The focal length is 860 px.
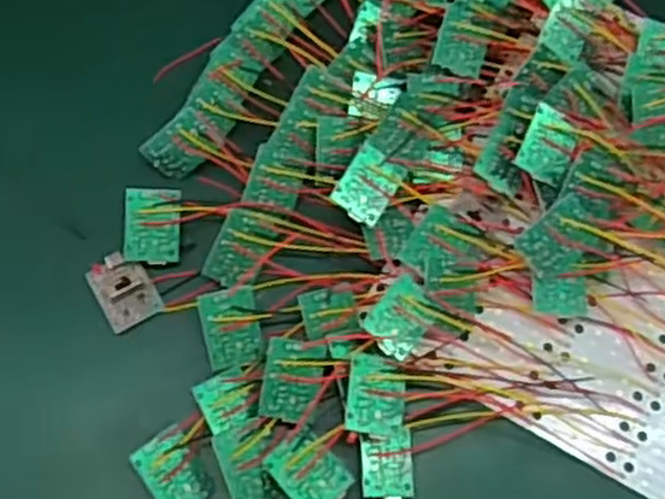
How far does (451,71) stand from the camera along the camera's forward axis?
0.447 metres

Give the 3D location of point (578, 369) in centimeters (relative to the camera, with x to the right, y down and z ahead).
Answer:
(11.6, 5.6, 40.9)

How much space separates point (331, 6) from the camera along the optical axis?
474 millimetres

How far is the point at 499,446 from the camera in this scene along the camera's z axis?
39.9 centimetres

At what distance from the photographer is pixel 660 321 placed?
41.9 cm

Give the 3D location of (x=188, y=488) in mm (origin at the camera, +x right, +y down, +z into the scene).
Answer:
(-63, 105, 378)

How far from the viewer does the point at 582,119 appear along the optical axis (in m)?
0.439

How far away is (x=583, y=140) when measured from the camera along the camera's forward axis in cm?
42.6

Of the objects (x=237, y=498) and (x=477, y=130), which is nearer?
(x=237, y=498)

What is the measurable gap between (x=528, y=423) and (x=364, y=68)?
196 millimetres

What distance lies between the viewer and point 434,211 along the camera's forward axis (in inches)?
16.71

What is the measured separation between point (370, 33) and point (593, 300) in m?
0.178

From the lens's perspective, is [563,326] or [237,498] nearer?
[237,498]

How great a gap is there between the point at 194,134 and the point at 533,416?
0.211 metres

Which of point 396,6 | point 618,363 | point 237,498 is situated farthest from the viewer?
point 396,6

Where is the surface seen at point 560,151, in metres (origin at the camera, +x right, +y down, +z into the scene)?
(0.112, -0.048, 0.424)

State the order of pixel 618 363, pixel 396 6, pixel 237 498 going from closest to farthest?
pixel 237 498, pixel 618 363, pixel 396 6

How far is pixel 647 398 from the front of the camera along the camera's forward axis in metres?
0.405

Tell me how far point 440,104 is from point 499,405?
0.152m

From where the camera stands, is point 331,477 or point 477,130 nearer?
point 331,477

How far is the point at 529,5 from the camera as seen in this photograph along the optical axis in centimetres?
47.5

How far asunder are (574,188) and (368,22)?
13.9 cm
